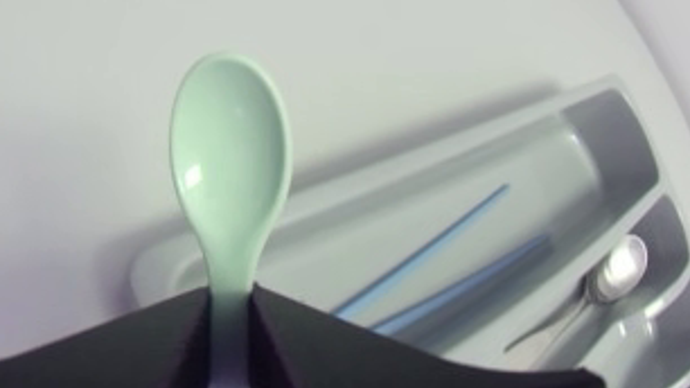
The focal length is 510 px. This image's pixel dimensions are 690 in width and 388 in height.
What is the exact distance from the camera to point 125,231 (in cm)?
19.9

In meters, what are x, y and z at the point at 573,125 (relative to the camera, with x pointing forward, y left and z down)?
(0.369, -0.180, -0.049)

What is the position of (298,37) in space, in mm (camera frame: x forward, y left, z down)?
(282, 25, -89)

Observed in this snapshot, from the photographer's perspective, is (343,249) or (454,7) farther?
(454,7)

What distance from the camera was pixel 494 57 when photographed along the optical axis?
36.8 centimetres

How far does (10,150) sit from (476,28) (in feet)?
1.074

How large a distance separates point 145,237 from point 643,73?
1.863 ft

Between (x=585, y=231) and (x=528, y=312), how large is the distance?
0.393 feet

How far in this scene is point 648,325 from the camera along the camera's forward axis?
0.354 m

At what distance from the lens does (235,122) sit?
96 mm

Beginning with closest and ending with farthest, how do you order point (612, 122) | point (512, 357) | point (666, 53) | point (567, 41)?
point (512, 357) → point (612, 122) → point (567, 41) → point (666, 53)

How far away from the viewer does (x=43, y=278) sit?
0.577 feet

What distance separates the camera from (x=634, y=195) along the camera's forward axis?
0.331 m

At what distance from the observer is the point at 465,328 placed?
0.748 feet

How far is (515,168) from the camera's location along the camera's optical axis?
32.8 cm

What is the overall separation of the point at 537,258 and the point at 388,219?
0.110 meters

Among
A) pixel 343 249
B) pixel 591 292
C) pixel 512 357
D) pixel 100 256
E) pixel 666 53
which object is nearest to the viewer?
pixel 100 256

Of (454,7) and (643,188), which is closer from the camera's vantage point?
(643,188)

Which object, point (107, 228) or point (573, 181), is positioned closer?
point (107, 228)

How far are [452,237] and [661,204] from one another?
18.6cm

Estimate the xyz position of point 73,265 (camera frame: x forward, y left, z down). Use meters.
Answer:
(0.184, 0.108, 0.030)

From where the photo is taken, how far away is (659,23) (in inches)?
22.15

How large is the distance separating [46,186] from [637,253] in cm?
37.2
